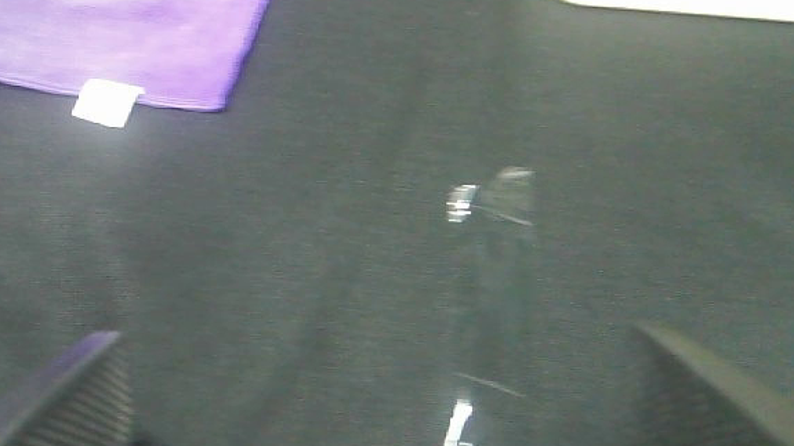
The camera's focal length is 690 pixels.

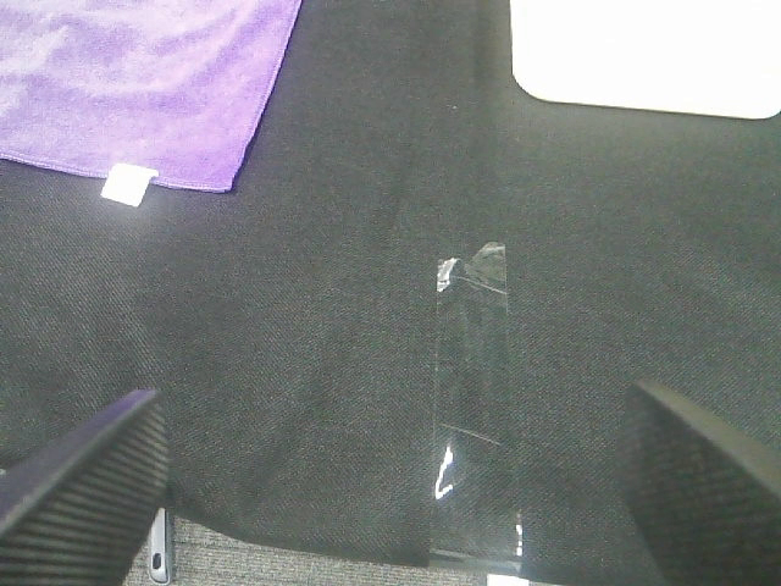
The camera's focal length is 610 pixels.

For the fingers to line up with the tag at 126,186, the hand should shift 171 millimetres left.
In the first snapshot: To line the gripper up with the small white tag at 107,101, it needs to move 153 millimetres left.
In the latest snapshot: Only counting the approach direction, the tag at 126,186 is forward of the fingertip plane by 307 millimetres.
